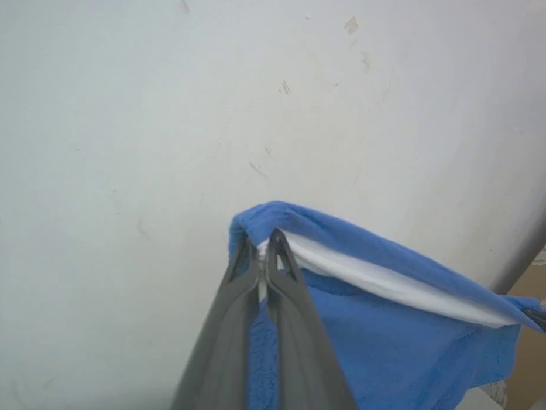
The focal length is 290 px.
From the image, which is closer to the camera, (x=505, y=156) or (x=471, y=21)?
(x=471, y=21)

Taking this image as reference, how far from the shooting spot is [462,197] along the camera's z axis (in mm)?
608

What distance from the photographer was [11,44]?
200 mm

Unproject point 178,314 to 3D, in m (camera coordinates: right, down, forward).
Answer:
(-0.130, 0.151, 0.400)

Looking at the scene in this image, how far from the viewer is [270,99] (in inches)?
12.40

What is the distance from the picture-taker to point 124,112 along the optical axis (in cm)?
25.6

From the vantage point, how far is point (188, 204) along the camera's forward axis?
327 mm

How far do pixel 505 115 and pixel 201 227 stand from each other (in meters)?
0.617

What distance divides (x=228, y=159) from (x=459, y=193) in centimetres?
51.6

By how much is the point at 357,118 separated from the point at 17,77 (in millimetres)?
356

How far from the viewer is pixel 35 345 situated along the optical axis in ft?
1.061

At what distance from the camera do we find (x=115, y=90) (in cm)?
24.5

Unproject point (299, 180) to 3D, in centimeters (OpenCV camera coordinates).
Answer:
(3.5, -3.2, 38.5)

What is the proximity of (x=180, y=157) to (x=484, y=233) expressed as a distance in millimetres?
803

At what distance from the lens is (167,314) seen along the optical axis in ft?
1.279

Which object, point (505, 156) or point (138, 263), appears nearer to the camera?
point (138, 263)

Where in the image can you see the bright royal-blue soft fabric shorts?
(396, 344)

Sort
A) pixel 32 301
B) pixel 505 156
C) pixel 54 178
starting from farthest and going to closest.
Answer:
pixel 505 156
pixel 32 301
pixel 54 178
